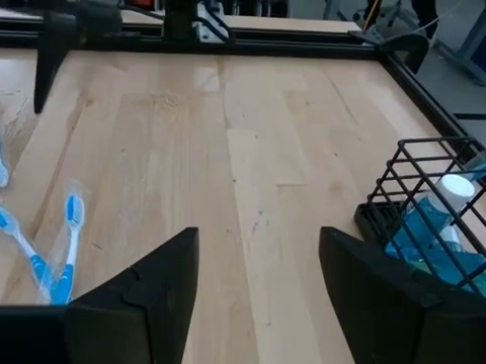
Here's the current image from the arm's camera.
(1) what sideways move puts the gripper in line with the blue toothbrush near (1, 217) (meters)?
Solution: About 0.21 meters to the left.
(2) How far ahead, along the approach direction, is the blue toothbrush near (1, 217) from the gripper fingers (meters)?
Solution: 0.17 meters along the approach axis.
(3) If we only count the gripper's forward direction, how far is the white cap near (456, 188) from the fingertips (meters)?
Solution: 0.12 meters from the fingertips.
(4) Is the white cap near (456, 188) to the gripper's left or to its right?
Solution: The answer is right.
